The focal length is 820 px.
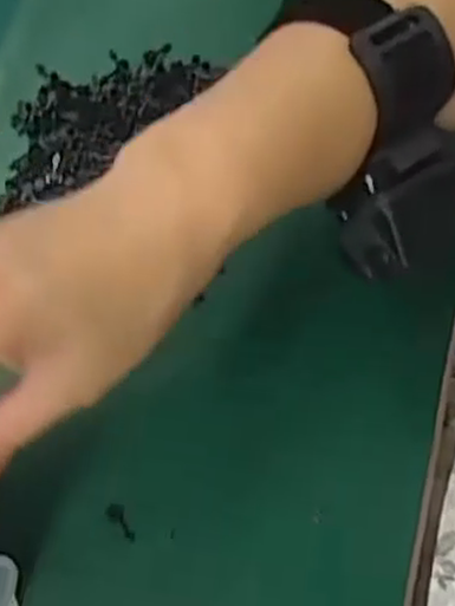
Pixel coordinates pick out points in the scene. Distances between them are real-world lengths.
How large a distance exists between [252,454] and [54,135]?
0.183 meters

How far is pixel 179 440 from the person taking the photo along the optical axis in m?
0.331

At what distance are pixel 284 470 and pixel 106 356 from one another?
116 millimetres

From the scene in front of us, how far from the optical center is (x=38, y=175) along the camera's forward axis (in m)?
0.385

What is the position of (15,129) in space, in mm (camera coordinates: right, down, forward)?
(-103, -83, 404)

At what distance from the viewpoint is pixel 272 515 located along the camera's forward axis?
327 millimetres

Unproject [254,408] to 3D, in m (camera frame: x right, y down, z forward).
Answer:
(0.011, 0.044, 0.338)

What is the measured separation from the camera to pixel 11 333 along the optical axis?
8.92 inches

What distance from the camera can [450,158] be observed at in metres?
0.322

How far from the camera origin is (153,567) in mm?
315

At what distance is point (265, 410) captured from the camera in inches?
13.32

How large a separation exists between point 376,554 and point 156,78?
246mm

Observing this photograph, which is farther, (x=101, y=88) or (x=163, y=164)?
(x=101, y=88)

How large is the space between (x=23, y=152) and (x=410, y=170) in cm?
18.5

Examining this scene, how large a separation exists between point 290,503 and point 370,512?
0.103ft

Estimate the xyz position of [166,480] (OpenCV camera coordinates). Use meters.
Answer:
(-0.025, 0.072, 0.326)

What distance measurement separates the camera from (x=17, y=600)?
0.296 metres

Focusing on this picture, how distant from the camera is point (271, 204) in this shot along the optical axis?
27.2 cm

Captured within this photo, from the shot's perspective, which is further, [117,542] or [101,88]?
[101,88]

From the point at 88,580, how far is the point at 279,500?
0.272 ft

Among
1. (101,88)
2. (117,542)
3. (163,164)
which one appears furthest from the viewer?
(101,88)

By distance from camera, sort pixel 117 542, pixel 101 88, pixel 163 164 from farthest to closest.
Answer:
pixel 101 88 → pixel 117 542 → pixel 163 164
